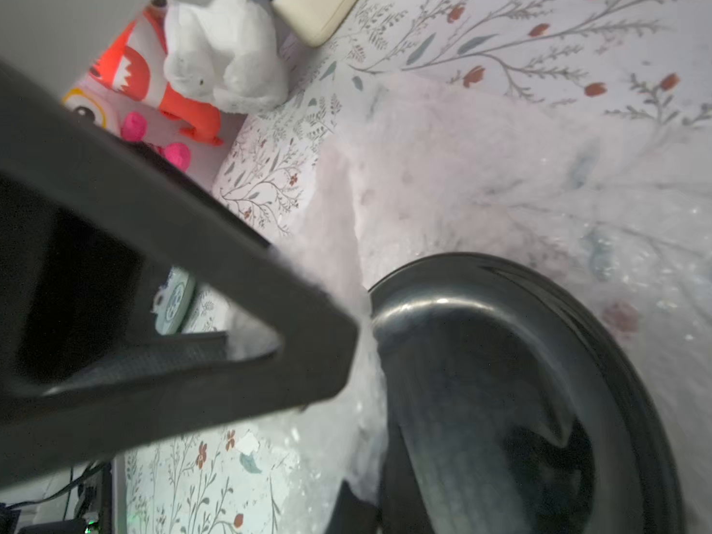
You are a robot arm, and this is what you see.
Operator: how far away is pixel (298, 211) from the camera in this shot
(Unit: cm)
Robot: 32.0
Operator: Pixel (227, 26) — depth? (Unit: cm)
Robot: 36.5
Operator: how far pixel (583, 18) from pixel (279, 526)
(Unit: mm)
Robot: 325
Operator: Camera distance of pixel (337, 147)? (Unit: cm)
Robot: 30.6
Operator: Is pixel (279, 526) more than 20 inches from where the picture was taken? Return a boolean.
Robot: False
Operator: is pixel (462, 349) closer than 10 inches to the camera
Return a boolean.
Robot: True
